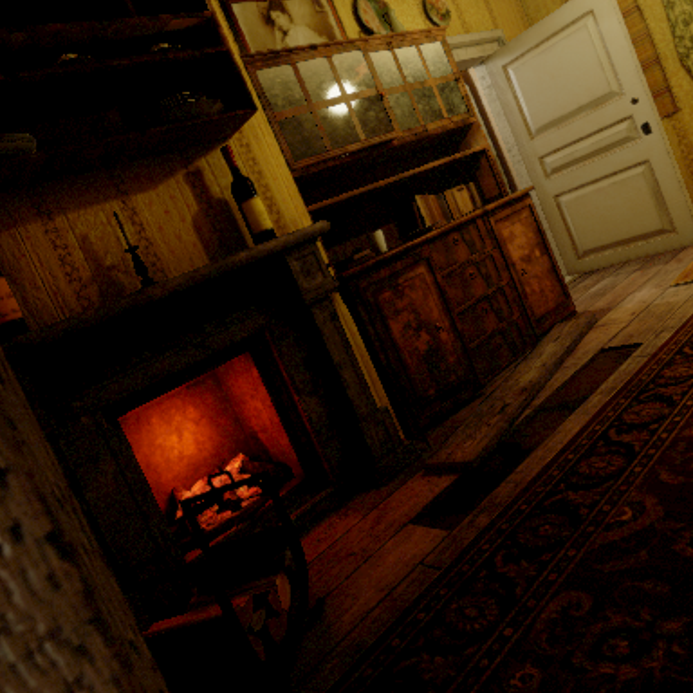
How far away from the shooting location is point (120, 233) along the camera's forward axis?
7.57 ft

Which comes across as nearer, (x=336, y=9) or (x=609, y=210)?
(x=336, y=9)

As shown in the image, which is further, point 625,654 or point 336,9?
point 336,9

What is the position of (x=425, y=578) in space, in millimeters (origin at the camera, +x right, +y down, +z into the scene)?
(245, 732, 1891)

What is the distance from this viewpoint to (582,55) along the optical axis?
14.9ft

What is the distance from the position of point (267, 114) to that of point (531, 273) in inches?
80.6

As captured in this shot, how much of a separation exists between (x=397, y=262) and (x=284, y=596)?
1839 mm

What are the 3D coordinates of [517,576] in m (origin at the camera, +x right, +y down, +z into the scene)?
(0.48, 0.65, 1.71)

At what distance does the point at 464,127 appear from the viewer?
412cm

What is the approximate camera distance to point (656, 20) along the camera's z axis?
15.9 feet

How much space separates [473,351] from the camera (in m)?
3.48

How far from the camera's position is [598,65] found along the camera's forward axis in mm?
4491

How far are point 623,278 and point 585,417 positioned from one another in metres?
2.50

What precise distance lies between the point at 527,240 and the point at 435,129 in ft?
3.20

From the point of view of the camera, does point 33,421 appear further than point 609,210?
No

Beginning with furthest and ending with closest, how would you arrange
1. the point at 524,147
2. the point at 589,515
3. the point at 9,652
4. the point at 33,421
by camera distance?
1. the point at 524,147
2. the point at 589,515
3. the point at 33,421
4. the point at 9,652

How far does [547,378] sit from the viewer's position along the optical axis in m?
3.13

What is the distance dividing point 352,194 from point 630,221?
9.09ft

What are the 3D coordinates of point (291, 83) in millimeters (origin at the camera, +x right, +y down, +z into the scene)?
(-304, -1441, 3078)

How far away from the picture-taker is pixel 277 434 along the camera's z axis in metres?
2.78

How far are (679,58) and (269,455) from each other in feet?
15.4

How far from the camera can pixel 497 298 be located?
3700mm

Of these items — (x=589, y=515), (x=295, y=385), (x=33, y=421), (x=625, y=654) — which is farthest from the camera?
(x=295, y=385)
